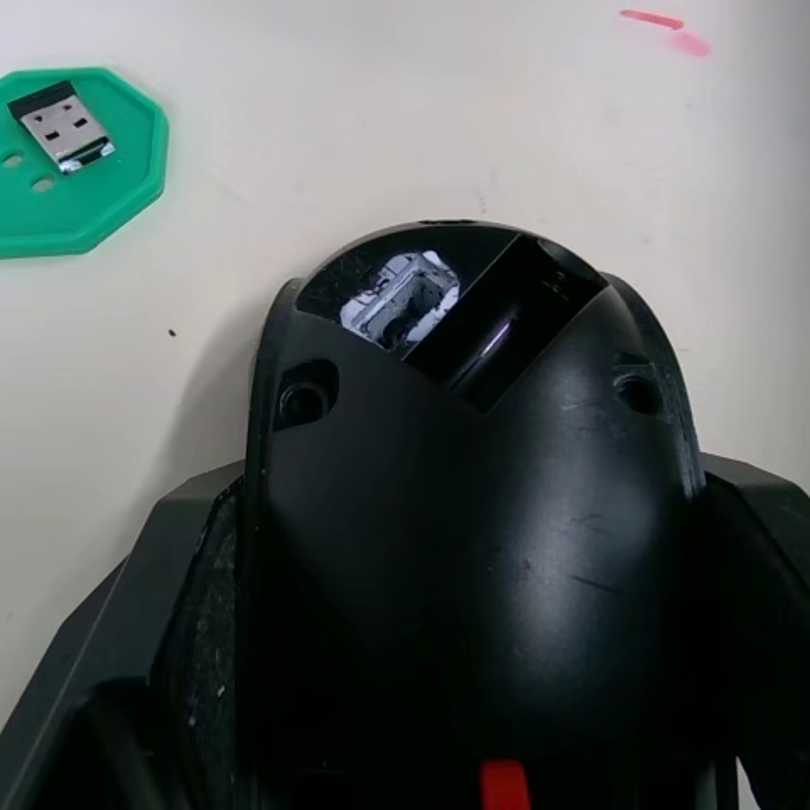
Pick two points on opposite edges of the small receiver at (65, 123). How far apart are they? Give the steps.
Real span ≈ 1.3 cm
Edges: (37, 144), (86, 109)
Span in pixels = sqrt((86 - 37)^2 + (144 - 109)^2) = 60 px
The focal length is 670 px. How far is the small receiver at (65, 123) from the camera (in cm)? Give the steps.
Distance = focal length * real span / span in pixels = 670 * 1.3 / 60 = 14.5 cm
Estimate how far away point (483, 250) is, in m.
0.099
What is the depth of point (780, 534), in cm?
6.9
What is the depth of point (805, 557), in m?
0.066
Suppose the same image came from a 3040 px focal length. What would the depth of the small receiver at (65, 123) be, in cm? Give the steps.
Distance = focal length * real span / span in pixels = 3040 * 1.3 / 60 = 65.9 cm
